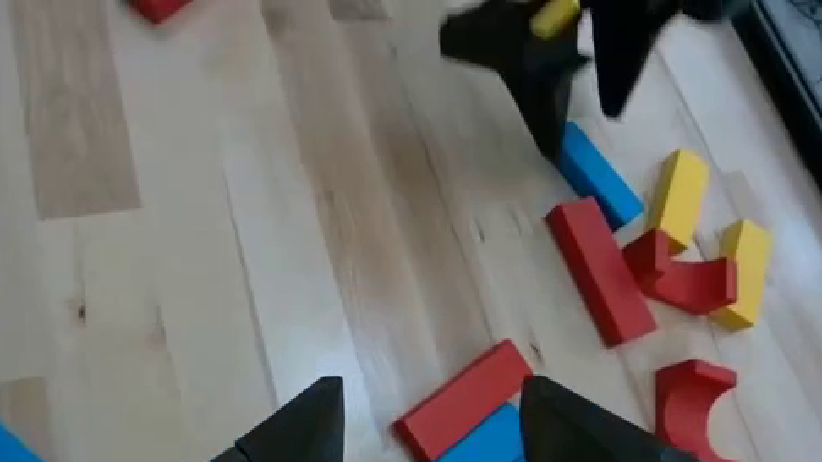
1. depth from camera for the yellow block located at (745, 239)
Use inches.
Around 14.3 inches.
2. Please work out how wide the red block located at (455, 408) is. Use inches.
Around 1.0 inches.
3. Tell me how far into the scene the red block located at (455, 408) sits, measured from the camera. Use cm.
Around 26.8 centimeters.
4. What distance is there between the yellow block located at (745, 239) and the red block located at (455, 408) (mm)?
Around 248 millimeters.
